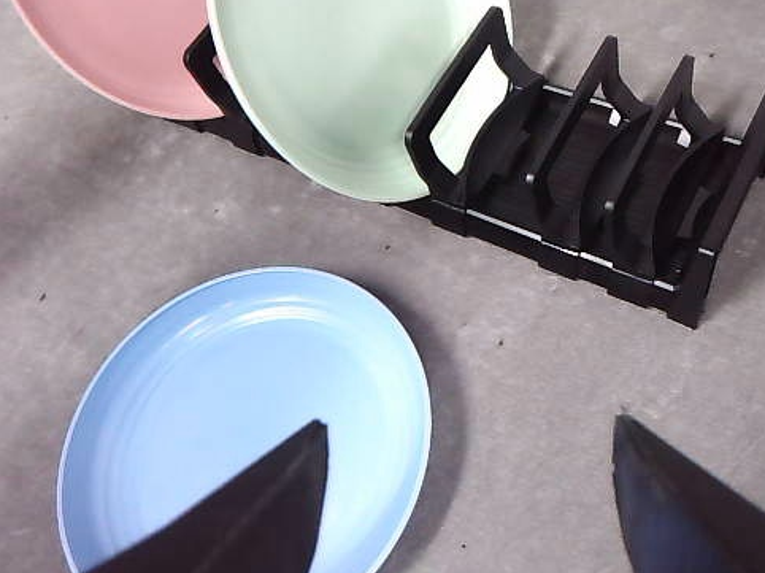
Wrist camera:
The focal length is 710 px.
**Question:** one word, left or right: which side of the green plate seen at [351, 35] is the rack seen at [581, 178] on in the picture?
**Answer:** right

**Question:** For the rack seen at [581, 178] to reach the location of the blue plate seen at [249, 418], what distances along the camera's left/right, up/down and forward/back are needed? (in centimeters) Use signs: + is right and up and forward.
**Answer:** [-18.6, -13.5, -1.9]

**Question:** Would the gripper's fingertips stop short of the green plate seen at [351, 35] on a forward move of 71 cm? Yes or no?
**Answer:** no

